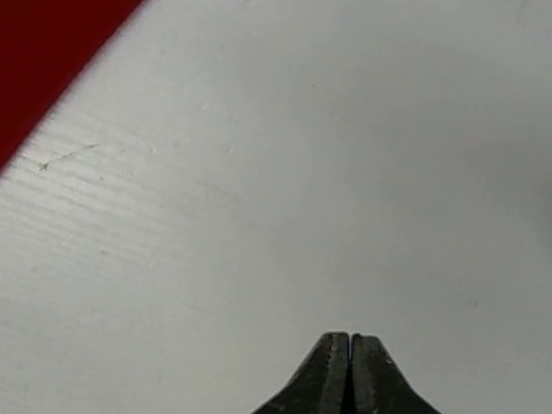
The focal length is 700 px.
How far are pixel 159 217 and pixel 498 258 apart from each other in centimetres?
13.0

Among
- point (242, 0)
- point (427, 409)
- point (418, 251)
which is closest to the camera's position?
point (427, 409)

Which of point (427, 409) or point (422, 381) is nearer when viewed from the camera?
point (427, 409)

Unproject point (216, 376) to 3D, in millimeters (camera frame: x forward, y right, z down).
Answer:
(277, -24, 68)

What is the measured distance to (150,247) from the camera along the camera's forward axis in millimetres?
261

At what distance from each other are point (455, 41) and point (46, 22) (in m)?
0.14

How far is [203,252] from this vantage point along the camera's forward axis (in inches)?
10.31

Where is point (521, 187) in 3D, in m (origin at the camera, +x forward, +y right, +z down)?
(0.258, 0.093, -0.008)

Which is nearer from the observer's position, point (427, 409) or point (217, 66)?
point (427, 409)

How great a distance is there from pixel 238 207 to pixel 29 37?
8.8 centimetres

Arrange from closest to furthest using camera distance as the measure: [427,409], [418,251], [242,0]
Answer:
[427,409], [242,0], [418,251]

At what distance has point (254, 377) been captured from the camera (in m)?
0.28

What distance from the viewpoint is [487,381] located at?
28.3cm

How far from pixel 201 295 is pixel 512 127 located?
13.2cm

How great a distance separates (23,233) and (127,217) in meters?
0.04

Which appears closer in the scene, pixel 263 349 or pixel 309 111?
pixel 309 111

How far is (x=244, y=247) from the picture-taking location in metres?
0.26

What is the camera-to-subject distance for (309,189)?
0.26 m

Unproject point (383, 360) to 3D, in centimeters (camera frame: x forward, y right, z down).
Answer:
(12.0, 1.9, 2.7)

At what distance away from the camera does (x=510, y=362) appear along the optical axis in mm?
281

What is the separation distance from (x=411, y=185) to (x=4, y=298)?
15.6 cm

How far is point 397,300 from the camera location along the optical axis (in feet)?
0.89

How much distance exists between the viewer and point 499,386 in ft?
0.93
